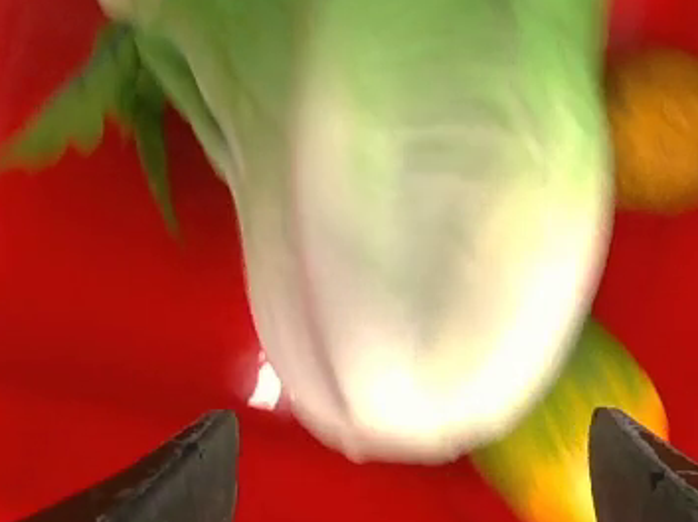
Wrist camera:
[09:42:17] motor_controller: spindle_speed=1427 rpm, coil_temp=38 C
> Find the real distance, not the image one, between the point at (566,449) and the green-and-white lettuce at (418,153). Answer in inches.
4.4 in
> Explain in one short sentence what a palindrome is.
A palindrome is a word or phrase that reads the same forwards and backwards.
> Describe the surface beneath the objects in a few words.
A shiny, plain red surface
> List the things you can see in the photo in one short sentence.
There is a green-and-white leafy vegetable, a green-and-yellow fruit, a round orange item, some green leaves and two dark gripper tips.
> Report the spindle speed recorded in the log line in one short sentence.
The recorded spindle speed is 1427 rpm.
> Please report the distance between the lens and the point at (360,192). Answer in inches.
6.4 in
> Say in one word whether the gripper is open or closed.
Open
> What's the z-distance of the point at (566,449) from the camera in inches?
8.7 in
